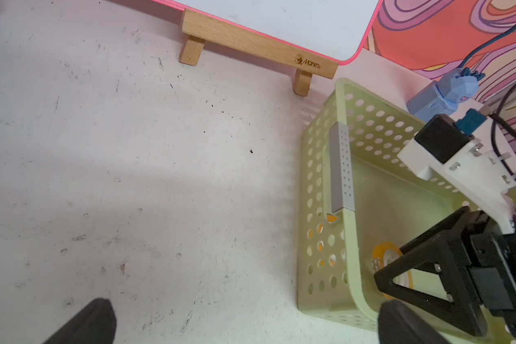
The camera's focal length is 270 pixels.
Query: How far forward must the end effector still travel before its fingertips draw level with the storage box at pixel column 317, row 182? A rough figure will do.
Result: 16 centimeters
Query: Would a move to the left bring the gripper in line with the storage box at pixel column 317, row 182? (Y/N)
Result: N
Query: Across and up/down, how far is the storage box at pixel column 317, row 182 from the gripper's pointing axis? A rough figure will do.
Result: right: 7 centimeters; down: 5 centimeters
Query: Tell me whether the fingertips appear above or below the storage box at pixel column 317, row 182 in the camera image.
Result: below
